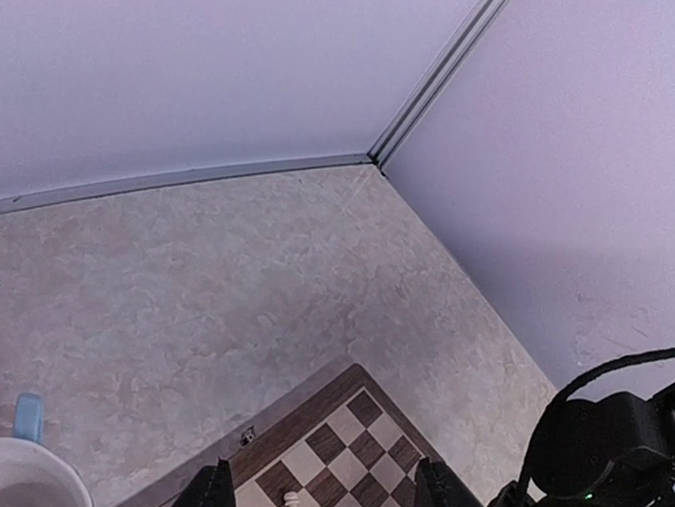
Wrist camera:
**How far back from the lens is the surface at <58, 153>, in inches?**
16.3 inches or so.

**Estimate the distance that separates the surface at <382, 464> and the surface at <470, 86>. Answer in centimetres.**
Around 62.7 centimetres.

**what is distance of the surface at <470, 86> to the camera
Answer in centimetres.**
74.1 centimetres from the camera.

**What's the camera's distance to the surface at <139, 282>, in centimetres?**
Depth: 41.2 centimetres.

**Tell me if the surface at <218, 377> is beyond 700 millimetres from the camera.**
no

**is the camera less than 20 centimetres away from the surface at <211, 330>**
no

